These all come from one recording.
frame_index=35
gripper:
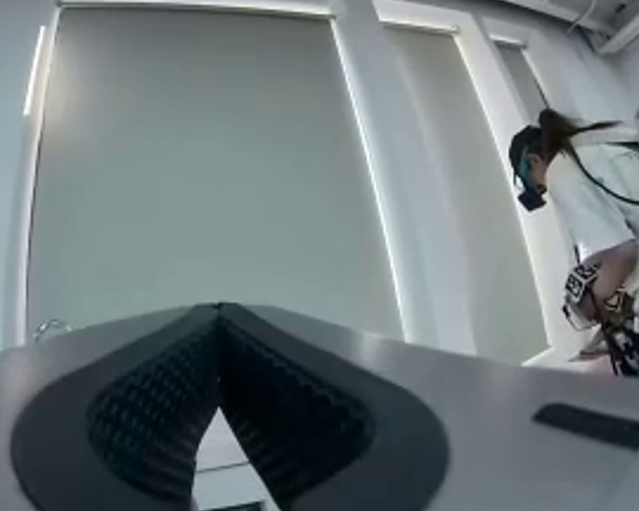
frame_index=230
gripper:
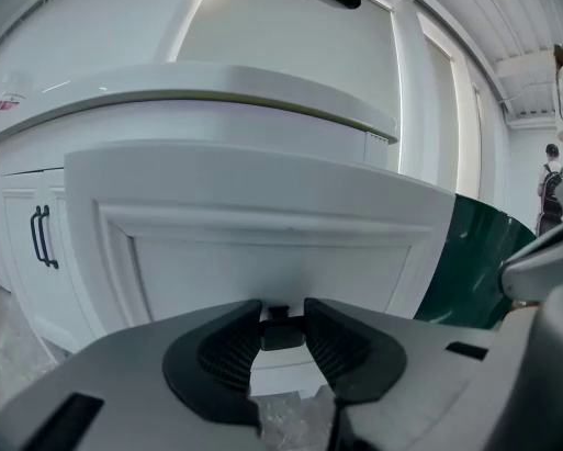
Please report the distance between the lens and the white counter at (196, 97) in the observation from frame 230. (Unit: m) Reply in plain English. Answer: The white counter at (196, 97) in the observation from frame 230 sits 0.17 m from the camera.
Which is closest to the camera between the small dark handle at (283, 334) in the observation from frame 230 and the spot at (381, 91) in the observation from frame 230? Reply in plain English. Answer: Of the spot at (381, 91) in the observation from frame 230 and the small dark handle at (283, 334) in the observation from frame 230, the one nearer the lens is the small dark handle at (283, 334) in the observation from frame 230.
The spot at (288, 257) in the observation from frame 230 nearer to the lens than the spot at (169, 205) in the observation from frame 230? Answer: nope
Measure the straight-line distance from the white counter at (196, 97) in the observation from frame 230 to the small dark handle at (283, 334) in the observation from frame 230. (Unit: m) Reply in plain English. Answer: Straight-line distance, the white counter at (196, 97) in the observation from frame 230 to the small dark handle at (283, 334) in the observation from frame 230: 0.27 m.
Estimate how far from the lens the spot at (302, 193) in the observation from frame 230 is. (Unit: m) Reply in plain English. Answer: As far as I can tell, the spot at (302, 193) in the observation from frame 230 is 0.09 m from the camera.
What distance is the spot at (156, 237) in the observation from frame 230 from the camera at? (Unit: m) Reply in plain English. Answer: From where the picture was taken, the spot at (156, 237) in the observation from frame 230 is about 0.08 m away.
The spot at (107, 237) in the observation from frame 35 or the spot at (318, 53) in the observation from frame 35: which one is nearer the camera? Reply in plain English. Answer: Measured from the camera, the closer of the spot at (107, 237) in the observation from frame 35 and the spot at (318, 53) in the observation from frame 35 is the spot at (107, 237) in the observation from frame 35.
